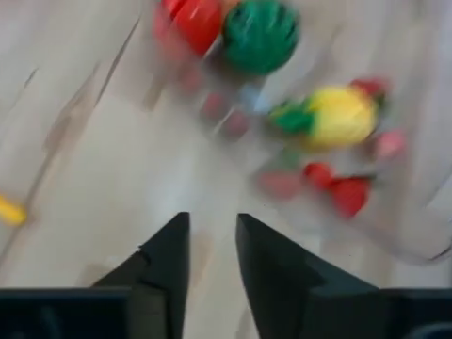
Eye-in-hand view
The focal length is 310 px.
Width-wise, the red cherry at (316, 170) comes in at 23 mm.
